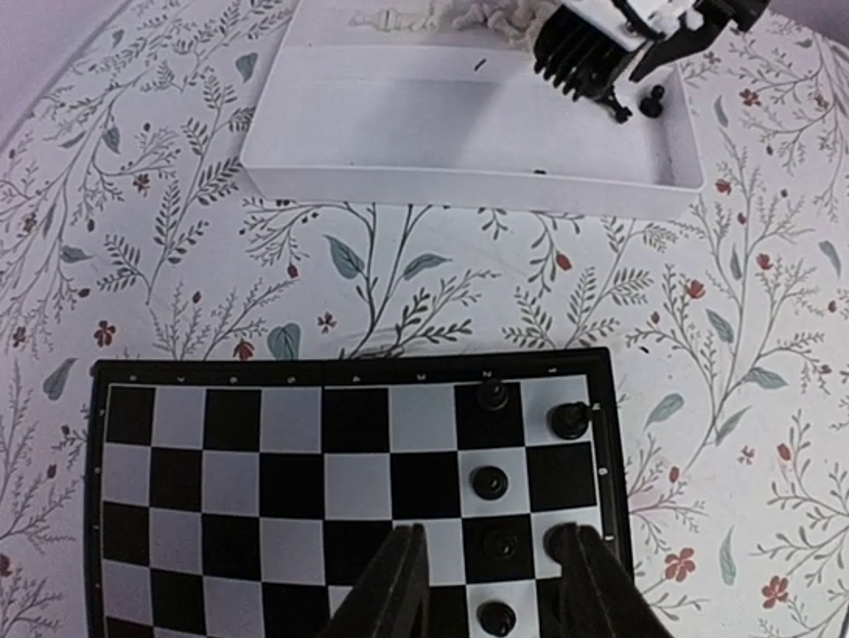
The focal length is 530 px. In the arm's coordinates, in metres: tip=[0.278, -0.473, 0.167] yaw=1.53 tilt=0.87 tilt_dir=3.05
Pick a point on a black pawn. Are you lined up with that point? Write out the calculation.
Black pawn: pixel (571, 417)
Going straight down, the gripper lands at: (474, 522)
Error right in the picture ≈ 0.044 m
Error up in the picture ≈ 0.048 m
Picture right, in the arm's axes = (cos(yaw), sin(yaw)) = (cos(1.53), sin(1.53)) = (0.041, 0.999)
Picture up, in the arm's axes = (-sin(yaw), cos(yaw)) = (-0.999, 0.041)
Move = error right · picture right + error up · picture up = 0.044 · (0.041, 0.999) + 0.048 · (-0.999, 0.041) = (-0.046, 0.046) m
New position = tip + move = (0.278, -0.473) + (-0.046, 0.046) = (0.232, -0.427) m
Length of the move = √((-0.046)² + 0.046²) = 0.065 m
Lined up (within 0.02 m)? 0.065 ≥ 0.02, so no
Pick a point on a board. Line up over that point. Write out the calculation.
Board: pixel (246, 484)
Going straight down, the gripper lands at: (474, 522)
Error right in the picture ≈ -0.110 m
Error up in the picture ≈ 0.011 m
Picture right, in the arm's axes = (cos(yaw), sin(yaw)) = (cos(1.53), sin(1.53)) = (0.041, 0.999)
Picture up, in the arm's axes = (-sin(yaw), cos(yaw)) = (-0.999, 0.041)
Move = error right · picture right + error up · picture up = -0.110 · (0.041, 0.999) + 0.011 · (-0.999, 0.041) = (-0.015, -0.109) m
New position = tip + move = (0.278, -0.473) + (-0.015, -0.109) = (0.263, -0.582) m
Length of the move = √((-0.015)² + (-0.109)²) = 0.110 m
Already lined up (within 0.02 m)? 0.110 ≥ 0.02, so no
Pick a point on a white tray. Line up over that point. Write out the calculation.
White tray: pixel (370, 115)
Going straight down, the gripper lands at: (474, 522)
Error right in the picture ≈ -0.070 m
Error up in the picture ≈ 0.236 m
Picture right, in the arm's axes = (cos(yaw), sin(yaw)) = (cos(1.53), sin(1.53)) = (0.041, 0.999)
Picture up, in the arm's axes = (-sin(yaw), cos(yaw)) = (-0.999, 0.041)
Move = error right · picture right + error up · picture up = -0.070 · (0.041, 0.999) + 0.236 · (-0.999, 0.041) = (-0.239, -0.060) m
New position = tip + move = (0.278, -0.473) + (-0.239, -0.060) = (0.039, -0.533) m
Length of the move = √((-0.239)² + (-0.060)²) = 0.246 m
Already lined up (within 0.02 m)? 0.246 ≥ 0.02, so no
